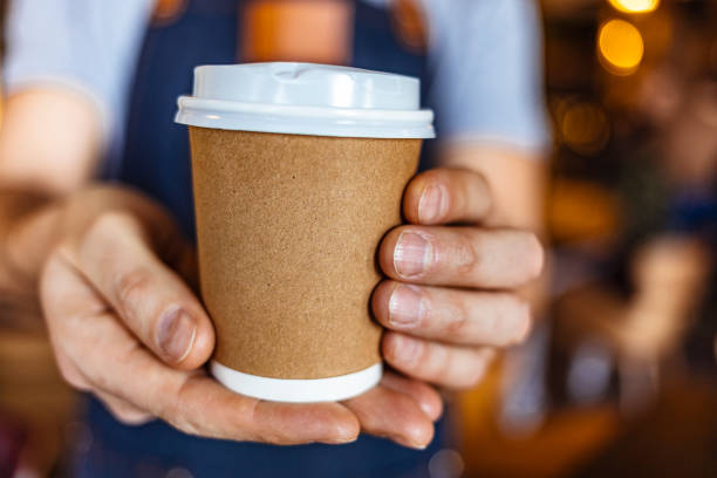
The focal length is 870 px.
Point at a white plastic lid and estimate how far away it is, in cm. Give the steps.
Pixel: (306, 102)
Edge pixels: (179, 97), (432, 114)
Apparent span = sqrt((432 - 179)^2 + (114 - 97)^2) = 254 px
Physical span ≈ 8.1 cm
Distance from the camera = focal length * physical span / apparent span = 870 * 8.1 / 254 = 27.7 cm
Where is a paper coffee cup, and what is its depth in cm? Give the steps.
Pixel: (298, 218)
Edge pixels: (288, 401), (305, 63)
Apparent span = sqrt((305 - 288)^2 + (401 - 63)^2) = 338 px
Physical span ≈ 11.4 cm
Distance from the camera = focal length * physical span / apparent span = 870 * 11.4 / 338 = 29.3 cm
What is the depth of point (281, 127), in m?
0.273
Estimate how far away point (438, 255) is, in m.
0.304
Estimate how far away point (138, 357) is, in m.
0.313
